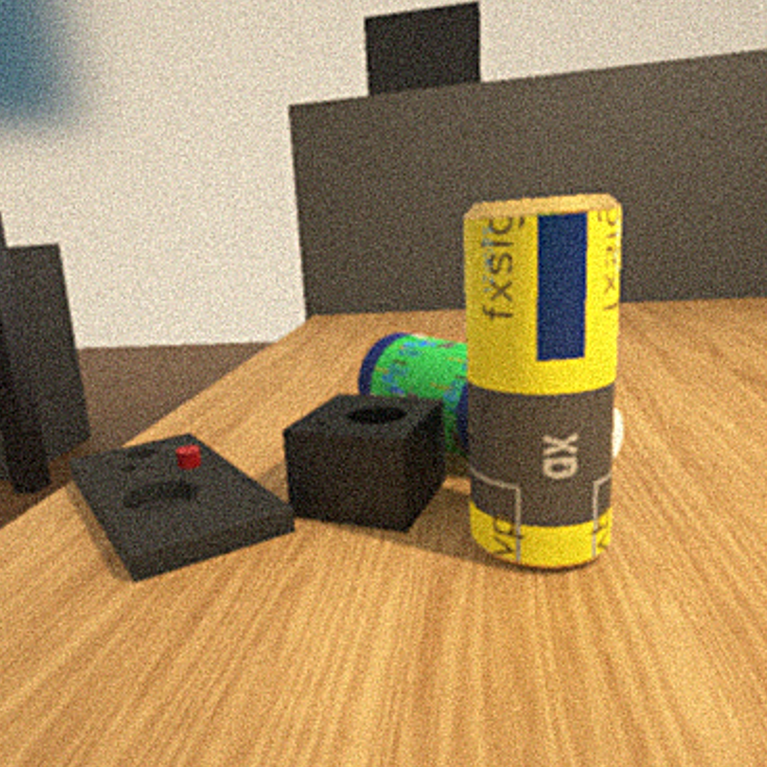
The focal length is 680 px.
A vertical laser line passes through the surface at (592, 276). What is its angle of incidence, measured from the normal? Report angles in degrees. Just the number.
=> 90
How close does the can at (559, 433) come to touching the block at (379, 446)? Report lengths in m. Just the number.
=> 0.03
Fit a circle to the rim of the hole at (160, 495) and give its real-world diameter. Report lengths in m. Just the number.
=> 0.04
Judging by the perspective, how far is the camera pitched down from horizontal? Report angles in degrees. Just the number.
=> 14
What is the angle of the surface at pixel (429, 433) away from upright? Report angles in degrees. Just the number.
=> 0
